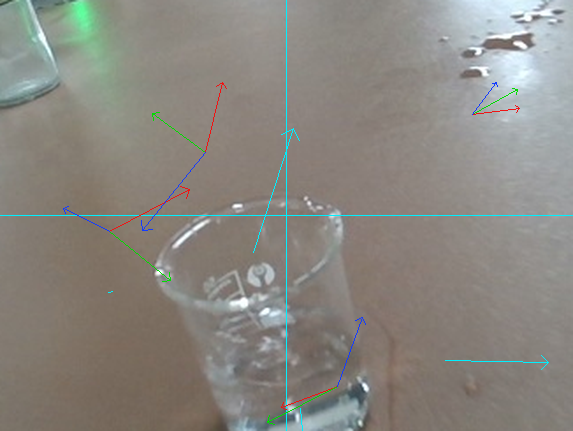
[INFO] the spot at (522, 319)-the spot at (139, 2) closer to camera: spot at (522, 319)
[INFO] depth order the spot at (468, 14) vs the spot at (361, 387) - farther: spot at (468, 14)
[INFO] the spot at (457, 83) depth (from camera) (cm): 40
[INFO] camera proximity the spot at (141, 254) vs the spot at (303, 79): spot at (141, 254)
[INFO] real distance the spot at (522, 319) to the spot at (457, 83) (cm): 21
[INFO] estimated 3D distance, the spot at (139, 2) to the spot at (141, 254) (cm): 69
